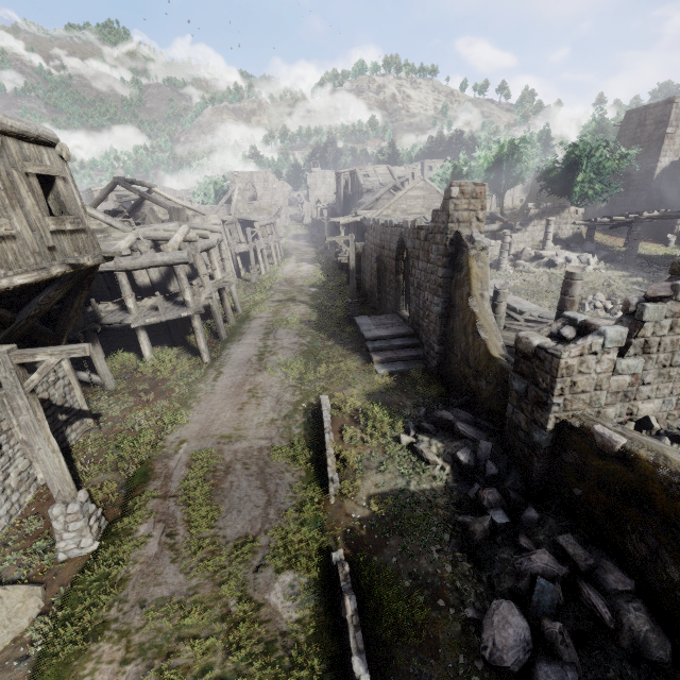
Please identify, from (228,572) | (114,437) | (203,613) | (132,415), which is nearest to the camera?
(203,613)

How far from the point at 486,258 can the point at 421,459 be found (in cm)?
637

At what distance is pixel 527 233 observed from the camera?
27.1 m

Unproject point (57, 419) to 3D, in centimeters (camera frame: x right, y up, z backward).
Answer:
(-848, -238, -1022)

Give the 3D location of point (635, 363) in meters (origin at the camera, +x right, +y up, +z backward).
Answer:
(6.58, -0.53, -7.56)

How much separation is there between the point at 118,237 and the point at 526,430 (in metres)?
17.7

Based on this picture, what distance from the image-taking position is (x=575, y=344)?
22.1 feet

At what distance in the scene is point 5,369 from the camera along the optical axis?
243 inches

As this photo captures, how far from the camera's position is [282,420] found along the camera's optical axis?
11.1 meters

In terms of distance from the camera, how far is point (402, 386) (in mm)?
12938

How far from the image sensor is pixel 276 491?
8.55 metres

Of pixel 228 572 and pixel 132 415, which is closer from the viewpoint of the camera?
pixel 228 572

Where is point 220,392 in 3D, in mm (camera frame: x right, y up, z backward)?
(-4488, -1975, -12766)

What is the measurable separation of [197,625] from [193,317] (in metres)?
11.3

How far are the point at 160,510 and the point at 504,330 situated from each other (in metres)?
13.2

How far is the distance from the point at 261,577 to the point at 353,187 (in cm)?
5223

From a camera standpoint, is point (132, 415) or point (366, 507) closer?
point (366, 507)

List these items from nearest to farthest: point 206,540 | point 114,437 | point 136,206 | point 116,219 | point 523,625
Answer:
point 523,625 → point 206,540 → point 114,437 → point 116,219 → point 136,206

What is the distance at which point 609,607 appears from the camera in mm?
5719

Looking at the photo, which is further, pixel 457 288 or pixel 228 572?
pixel 457 288

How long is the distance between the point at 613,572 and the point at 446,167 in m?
41.1

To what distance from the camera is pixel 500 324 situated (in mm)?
14328

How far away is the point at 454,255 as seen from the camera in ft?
37.5
